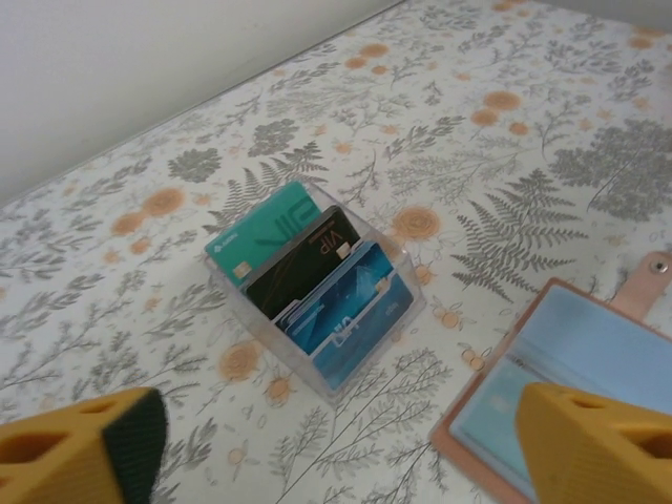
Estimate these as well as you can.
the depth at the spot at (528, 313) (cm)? Around 29.9 cm.
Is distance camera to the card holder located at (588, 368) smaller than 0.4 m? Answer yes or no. Yes.
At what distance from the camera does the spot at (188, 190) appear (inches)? Around 16.8 in.
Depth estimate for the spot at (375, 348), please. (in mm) Around 289 mm.
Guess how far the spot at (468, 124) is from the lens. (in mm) Around 449 mm.
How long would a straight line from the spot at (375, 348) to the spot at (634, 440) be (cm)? Around 22.4 cm.
